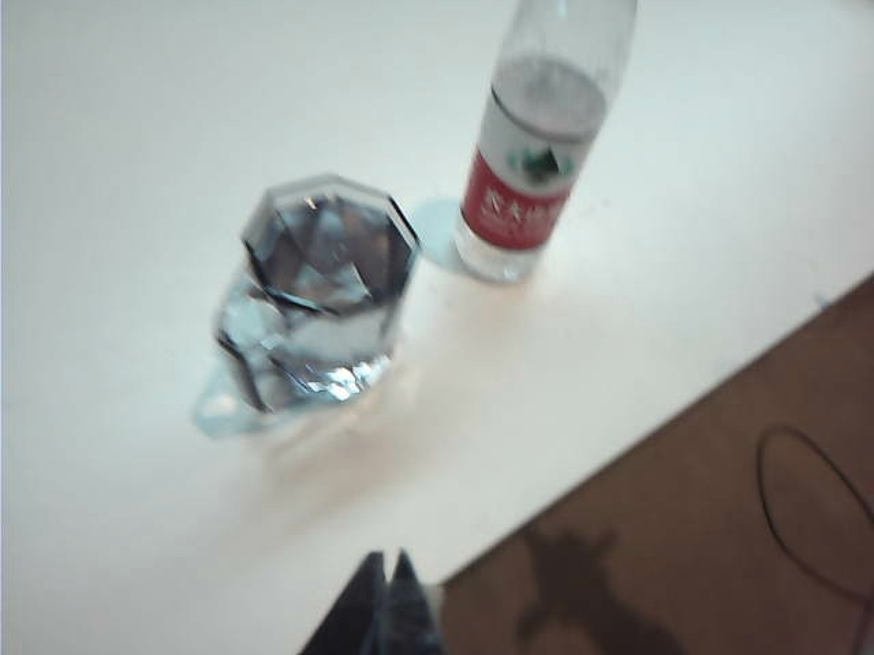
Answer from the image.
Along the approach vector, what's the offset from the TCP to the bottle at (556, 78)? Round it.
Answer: about 26 cm
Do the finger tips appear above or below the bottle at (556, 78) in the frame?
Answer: below
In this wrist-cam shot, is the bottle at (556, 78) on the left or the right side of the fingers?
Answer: right
